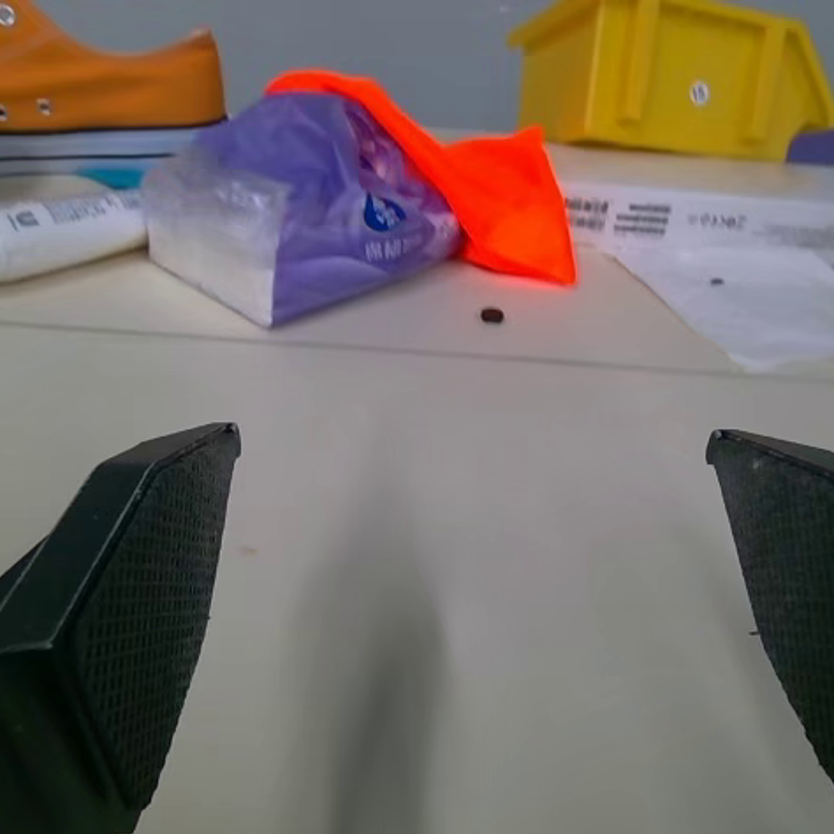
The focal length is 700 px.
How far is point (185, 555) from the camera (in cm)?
7.9
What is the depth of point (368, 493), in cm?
19.8
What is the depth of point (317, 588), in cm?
16.6
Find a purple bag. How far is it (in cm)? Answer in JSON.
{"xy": [296, 210], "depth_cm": 27.7}
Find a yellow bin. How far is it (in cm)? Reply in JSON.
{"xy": [651, 74], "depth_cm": 41.8}
